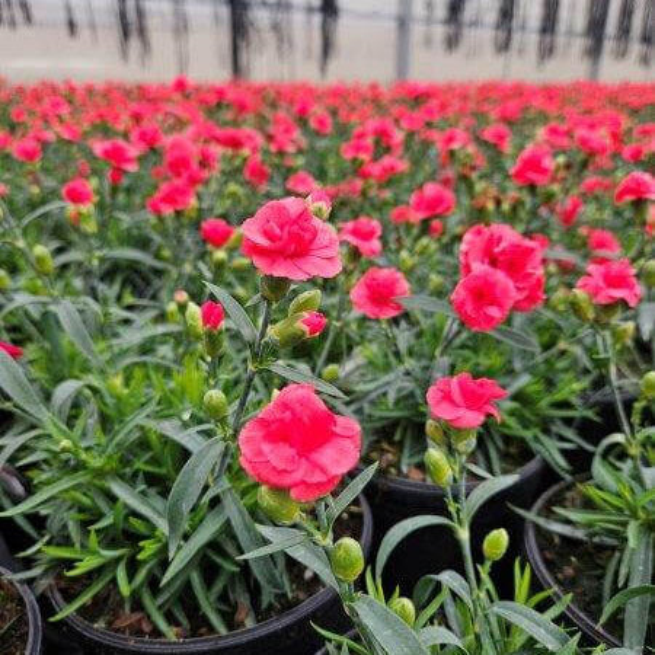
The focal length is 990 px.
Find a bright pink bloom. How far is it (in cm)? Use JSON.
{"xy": [300, 444], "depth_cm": 38.3}
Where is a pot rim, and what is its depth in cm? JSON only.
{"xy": [437, 489], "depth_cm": 62.9}
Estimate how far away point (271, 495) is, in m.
0.397
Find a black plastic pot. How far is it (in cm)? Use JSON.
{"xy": [441, 537], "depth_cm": 65.6}
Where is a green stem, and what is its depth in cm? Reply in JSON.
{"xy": [252, 368], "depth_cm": 45.3}
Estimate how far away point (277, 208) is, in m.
0.422
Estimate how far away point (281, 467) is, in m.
0.377
